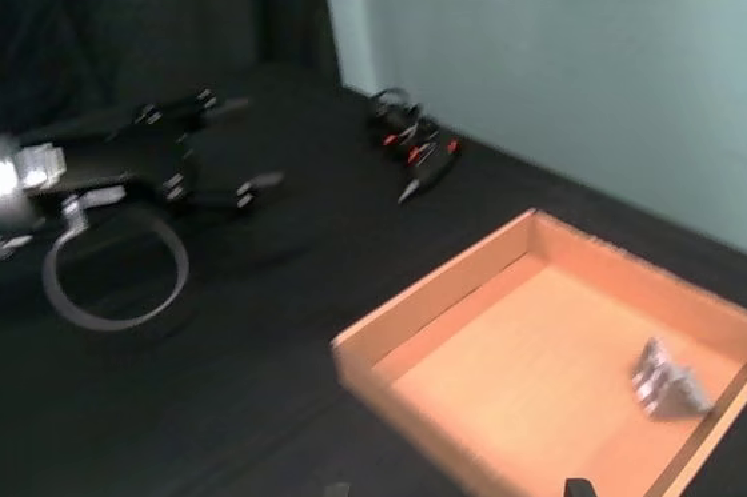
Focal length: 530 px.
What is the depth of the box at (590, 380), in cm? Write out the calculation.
Physical size ≈ 20.3 cm
Endpoints: (450, 261), (697, 471)
Size in the image = √((697 − 450)² + (471 − 261)²) = 324 px
Depth = focal length × physical size ÷ size in the image = 530 × 20.3 ÷ 324 = 33.2 cm
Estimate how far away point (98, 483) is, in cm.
30.3
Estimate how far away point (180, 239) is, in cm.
47.1
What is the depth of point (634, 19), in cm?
67.2
